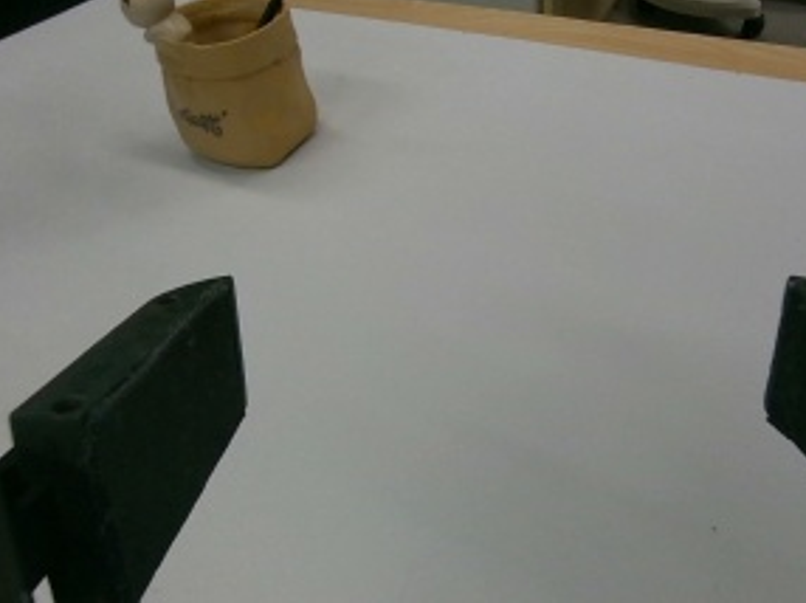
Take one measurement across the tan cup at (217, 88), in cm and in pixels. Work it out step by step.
Real span ~ 7.8 cm
Opposite edges: (167, 102), (300, 65)
Span in the image = sqrt((300 - 167)**2 + (102 - 65)**2) = 138 px
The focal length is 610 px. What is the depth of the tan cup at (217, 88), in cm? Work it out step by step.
Distance from the camera = focal length * real span / span in the image = 610 * 7.8 / 138 = 34.5 cm
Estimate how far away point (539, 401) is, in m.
0.227
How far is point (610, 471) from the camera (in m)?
0.205
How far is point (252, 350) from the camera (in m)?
0.258
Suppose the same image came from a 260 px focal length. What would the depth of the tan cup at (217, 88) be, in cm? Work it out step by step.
Distance from the camera = focal length * real span / span in the image = 260 * 7.8 / 138 = 14.7 cm
